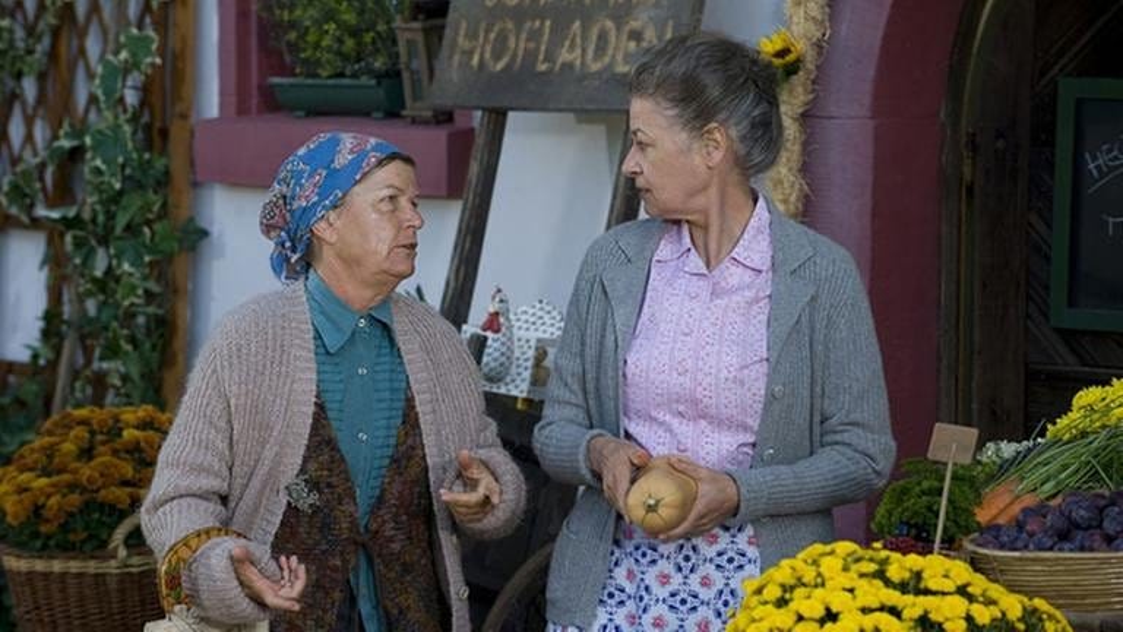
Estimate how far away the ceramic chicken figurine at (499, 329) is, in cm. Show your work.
Edge pixels: (497, 287), (495, 383)
True span ≈ 23.2 cm
Span in the image = sqrt((497 - 495)^2 + (383 - 287)^2) = 96 px
Focal length ≈ 3590 px
Depth = focal length * true span / span in the image = 3590 * 23.2 / 96 = 867.6 cm
